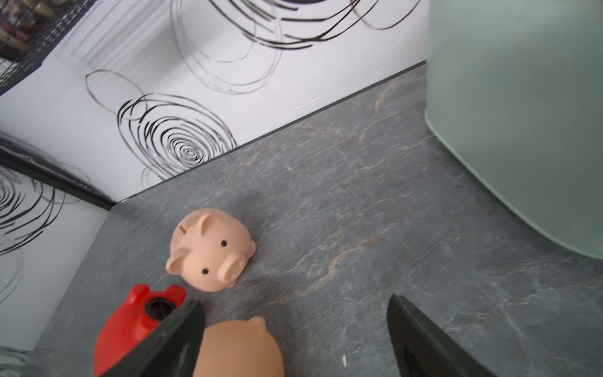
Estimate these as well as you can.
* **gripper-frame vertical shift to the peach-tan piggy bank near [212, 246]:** Down by 0.090 m.
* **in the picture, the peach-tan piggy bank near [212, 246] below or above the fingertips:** Above.
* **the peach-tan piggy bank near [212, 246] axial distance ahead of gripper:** 0.141 m.
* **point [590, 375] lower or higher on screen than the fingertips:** Lower.
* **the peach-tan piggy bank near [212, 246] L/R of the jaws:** Left.
